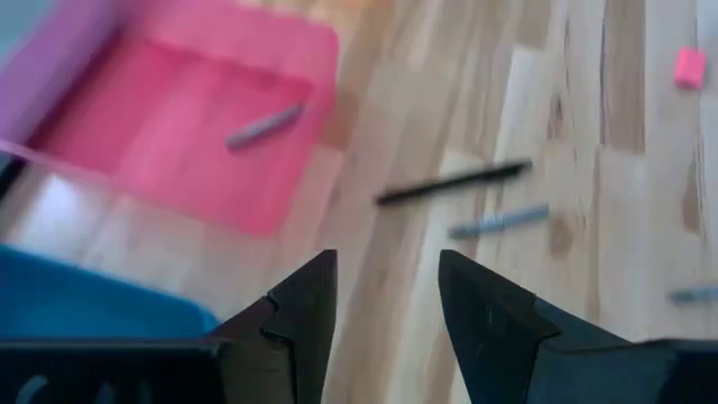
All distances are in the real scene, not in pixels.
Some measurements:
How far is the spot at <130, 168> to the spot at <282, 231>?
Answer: 157 mm
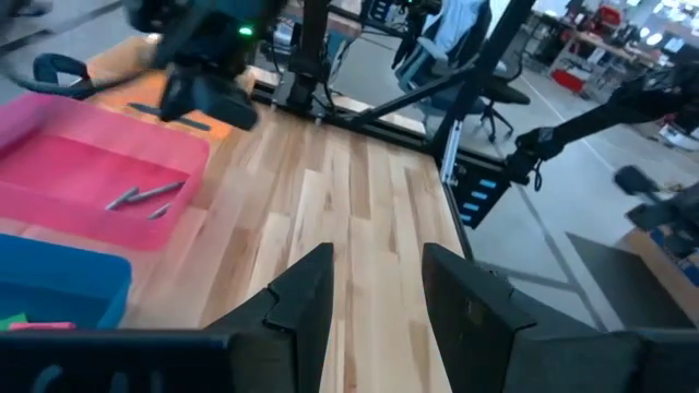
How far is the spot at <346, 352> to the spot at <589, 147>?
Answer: 5007 mm
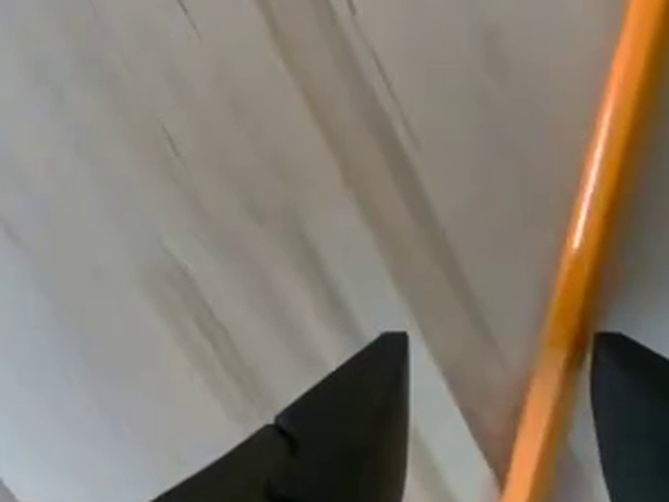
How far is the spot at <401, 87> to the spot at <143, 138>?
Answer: 42 mm
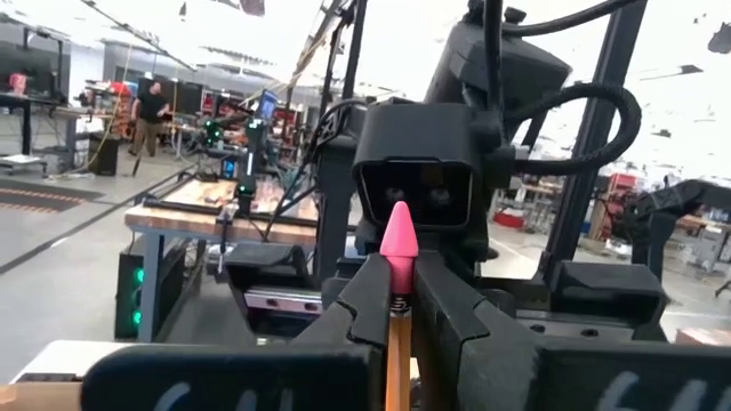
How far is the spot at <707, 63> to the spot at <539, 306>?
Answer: 5119 mm
